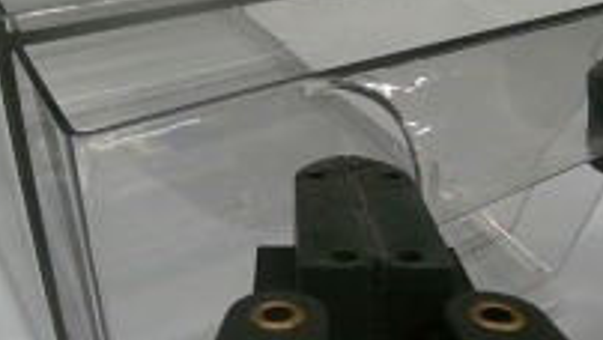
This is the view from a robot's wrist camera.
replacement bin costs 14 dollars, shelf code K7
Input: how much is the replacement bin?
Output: The replacement bin costs 14 dollars.
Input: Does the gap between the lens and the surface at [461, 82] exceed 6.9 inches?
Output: no
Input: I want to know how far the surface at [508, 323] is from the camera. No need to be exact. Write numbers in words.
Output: three inches
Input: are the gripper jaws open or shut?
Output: Shut, pressed together.
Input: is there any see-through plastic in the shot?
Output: Yes, there is.
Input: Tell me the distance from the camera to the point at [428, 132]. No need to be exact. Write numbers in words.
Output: four inches
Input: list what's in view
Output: black gripper, clear plastic container, pale surface
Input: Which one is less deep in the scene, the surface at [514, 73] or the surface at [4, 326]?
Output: the surface at [514, 73]
